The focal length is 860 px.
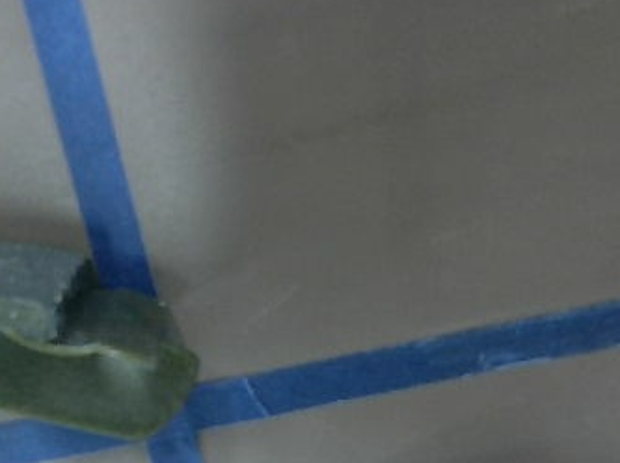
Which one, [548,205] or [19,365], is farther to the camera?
[548,205]

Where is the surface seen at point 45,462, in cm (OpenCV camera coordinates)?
(-5.6, 4.9, 17.9)

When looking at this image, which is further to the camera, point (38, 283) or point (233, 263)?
point (233, 263)

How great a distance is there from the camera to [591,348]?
0.609ft

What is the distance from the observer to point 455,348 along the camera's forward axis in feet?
0.599

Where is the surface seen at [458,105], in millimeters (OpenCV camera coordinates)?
(29, -24, 170)

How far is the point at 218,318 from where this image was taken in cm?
17.6

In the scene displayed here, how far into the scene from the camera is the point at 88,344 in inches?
5.66

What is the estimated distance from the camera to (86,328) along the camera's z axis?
0.484ft

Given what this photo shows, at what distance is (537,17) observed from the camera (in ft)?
0.552

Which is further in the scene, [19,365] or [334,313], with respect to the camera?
[334,313]

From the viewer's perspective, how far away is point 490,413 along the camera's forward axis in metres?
0.187

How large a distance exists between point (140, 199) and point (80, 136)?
0.017 metres

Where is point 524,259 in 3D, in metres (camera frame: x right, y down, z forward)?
(0.044, 0.006, 0.179)

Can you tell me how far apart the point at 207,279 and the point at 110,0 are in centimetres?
5.7

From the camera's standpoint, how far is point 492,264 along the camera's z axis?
0.587 ft

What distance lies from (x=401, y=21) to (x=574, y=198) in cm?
5.0

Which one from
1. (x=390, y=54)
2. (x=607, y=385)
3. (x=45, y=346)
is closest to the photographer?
(x=45, y=346)

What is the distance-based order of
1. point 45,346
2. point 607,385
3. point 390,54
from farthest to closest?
point 607,385, point 390,54, point 45,346

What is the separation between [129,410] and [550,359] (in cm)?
9.0

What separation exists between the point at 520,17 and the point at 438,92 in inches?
0.80

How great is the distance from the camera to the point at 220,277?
17.4cm

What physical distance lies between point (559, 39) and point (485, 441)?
85 millimetres
